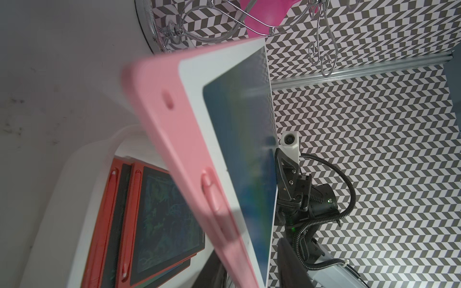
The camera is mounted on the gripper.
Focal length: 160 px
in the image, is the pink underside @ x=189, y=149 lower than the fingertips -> No
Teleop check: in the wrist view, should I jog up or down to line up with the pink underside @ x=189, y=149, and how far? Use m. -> 0.066 m up
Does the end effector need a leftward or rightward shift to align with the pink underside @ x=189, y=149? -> Left
